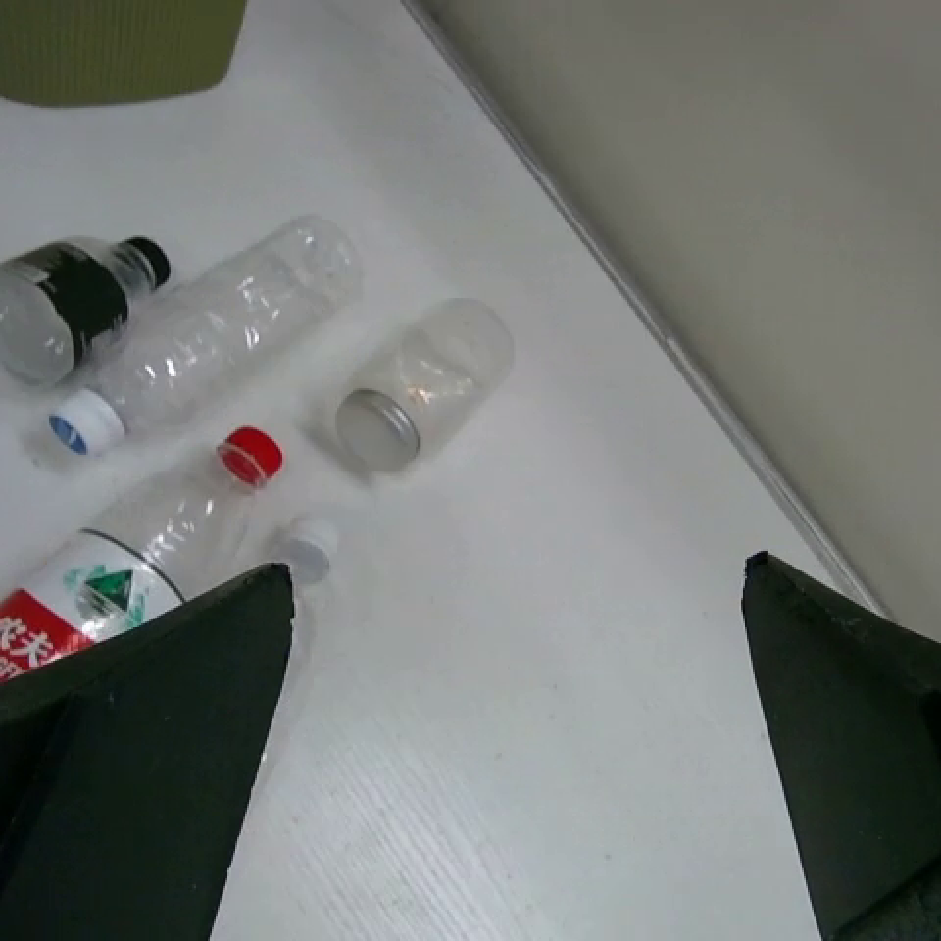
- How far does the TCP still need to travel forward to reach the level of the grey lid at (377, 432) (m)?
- 0.235 m.
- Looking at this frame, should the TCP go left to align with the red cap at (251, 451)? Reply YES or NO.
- YES.
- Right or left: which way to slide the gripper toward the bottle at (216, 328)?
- Left.
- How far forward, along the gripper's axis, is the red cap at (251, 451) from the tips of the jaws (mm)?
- 199 mm.
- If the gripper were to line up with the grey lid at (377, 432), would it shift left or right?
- Left.
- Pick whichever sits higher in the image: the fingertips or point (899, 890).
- The fingertips.
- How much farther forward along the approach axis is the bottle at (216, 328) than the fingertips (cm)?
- 26.0 cm.
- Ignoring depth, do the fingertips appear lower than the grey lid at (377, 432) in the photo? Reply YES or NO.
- YES.
